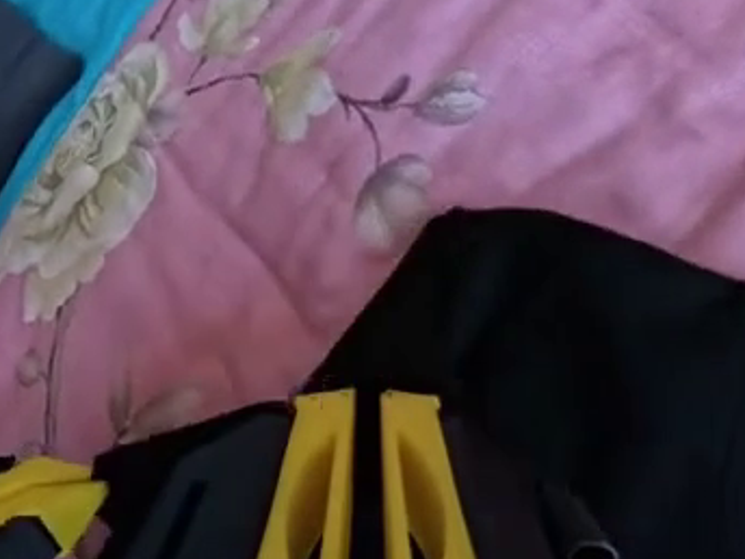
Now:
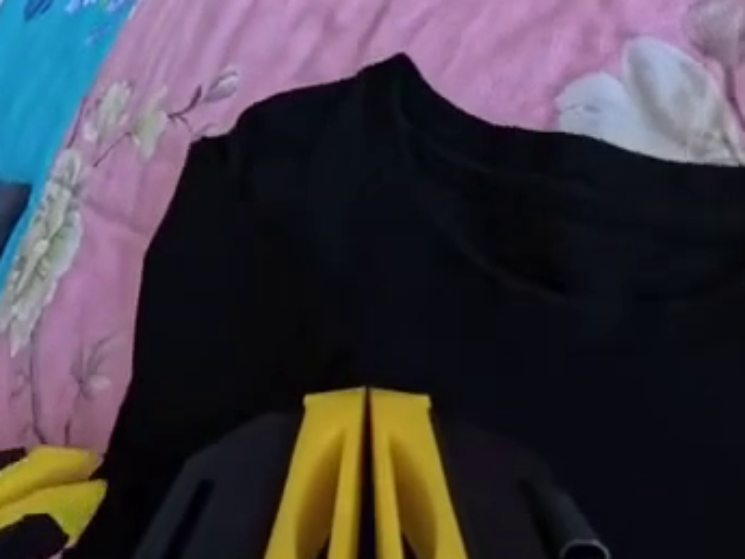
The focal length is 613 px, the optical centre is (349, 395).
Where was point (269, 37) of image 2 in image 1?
[549, 60]
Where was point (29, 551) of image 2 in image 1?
moved
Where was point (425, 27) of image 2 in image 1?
out of view
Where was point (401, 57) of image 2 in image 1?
out of view
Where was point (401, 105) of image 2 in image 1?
out of view
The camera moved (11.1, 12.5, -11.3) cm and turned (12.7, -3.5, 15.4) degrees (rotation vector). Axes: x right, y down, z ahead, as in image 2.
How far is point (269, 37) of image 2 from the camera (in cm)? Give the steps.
Same point in image 1: (549, 60)
Lens distortion: too large to triangulate
Depth ~ 34.2 cm
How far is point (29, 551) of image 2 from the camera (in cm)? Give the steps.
Same point in image 1: it moved, so can't triangulate
Depth ~ 22.7 cm
